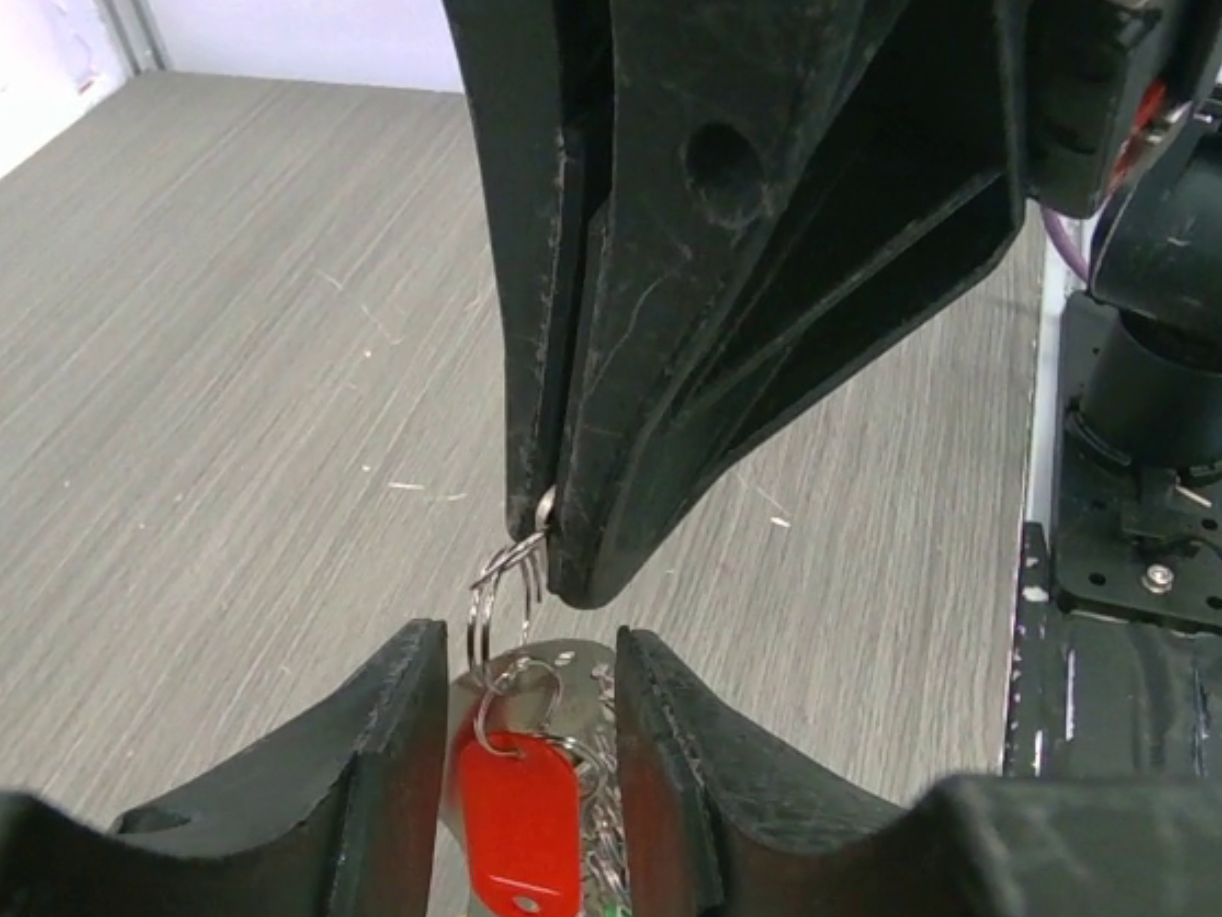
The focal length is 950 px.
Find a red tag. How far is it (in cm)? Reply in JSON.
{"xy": [518, 828], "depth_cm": 16.6}
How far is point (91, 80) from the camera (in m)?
0.77
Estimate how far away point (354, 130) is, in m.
0.68
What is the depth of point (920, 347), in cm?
47.2
